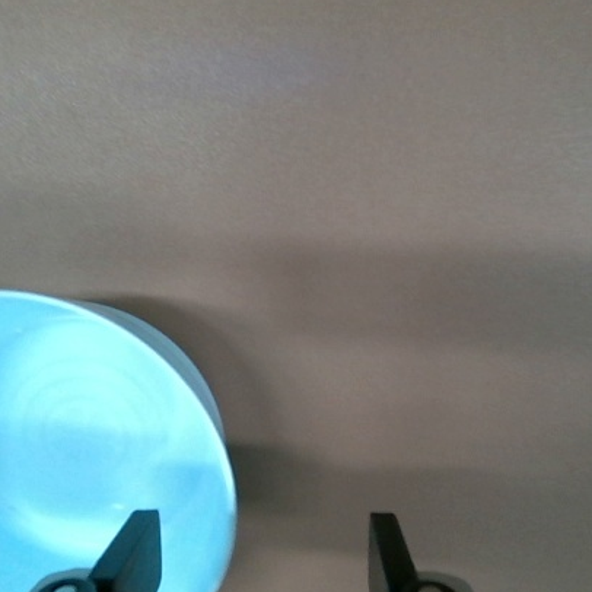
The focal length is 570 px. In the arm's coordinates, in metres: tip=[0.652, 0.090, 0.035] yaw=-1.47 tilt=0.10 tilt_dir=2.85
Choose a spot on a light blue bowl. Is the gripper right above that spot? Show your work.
Light blue bowl: pixel (26, 449)
Going straight down, the gripper lands at: (278, 479)
Gap right in the picture: about -0.087 m
Gap up in the picture: about 0.015 m
Picture right, in the arm's axes = (cos(yaw), sin(yaw)) = (cos(-1.47), sin(-1.47)) = (0.101, -0.995)
Picture up, in the arm's axes = (-sin(yaw), cos(yaw)) = (0.995, 0.101)
Move = gap right * picture right + gap up * picture up = -0.087 * (0.101, -0.995) + 0.015 * (0.995, 0.101) = (0.006, 0.088) m
Goal = tip + move = (0.652, 0.090) + (0.006, 0.088) = (0.658, 0.178) m
Distance to move = sqrt(0.006^2 + 0.088^2) = 0.088 m
Lined up (within 0.02 m)? 0.088 >= 0.02, so no
